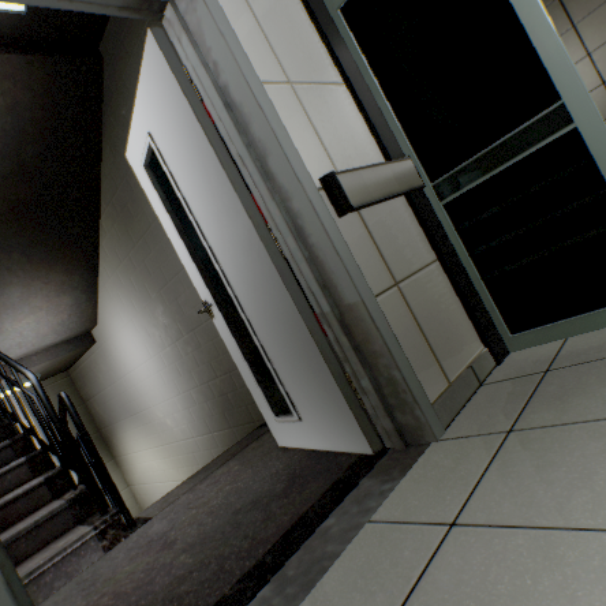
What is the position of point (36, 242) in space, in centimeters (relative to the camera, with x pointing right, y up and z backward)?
(-256, 58, -397)

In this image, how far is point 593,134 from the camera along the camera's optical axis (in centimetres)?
193

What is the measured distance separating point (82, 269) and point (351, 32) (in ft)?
11.8

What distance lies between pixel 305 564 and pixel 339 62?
224 cm

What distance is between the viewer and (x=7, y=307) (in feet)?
13.5

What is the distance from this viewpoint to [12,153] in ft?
11.1

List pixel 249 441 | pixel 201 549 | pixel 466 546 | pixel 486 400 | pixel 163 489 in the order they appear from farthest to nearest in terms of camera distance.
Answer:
pixel 163 489 → pixel 249 441 → pixel 486 400 → pixel 201 549 → pixel 466 546

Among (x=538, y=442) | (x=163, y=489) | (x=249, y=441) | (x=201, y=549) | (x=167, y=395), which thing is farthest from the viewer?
(x=163, y=489)

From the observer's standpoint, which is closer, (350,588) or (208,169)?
(350,588)

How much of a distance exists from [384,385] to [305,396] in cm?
49

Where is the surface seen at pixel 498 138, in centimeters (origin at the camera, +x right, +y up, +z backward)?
(87, 74, -216)

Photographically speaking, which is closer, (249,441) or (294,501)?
(294,501)

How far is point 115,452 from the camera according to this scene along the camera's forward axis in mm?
6429

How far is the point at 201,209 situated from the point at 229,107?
0.54 metres

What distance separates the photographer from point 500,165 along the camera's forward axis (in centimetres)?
217

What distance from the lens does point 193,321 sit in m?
3.94

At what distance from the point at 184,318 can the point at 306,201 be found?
258cm

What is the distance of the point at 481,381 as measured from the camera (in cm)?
213

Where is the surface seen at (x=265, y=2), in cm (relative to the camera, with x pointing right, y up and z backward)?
(-19, 138, -210)

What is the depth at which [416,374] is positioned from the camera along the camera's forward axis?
1.85m

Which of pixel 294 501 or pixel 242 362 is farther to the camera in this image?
pixel 242 362

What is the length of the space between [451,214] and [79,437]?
2551 millimetres

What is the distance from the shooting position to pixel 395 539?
1.23m
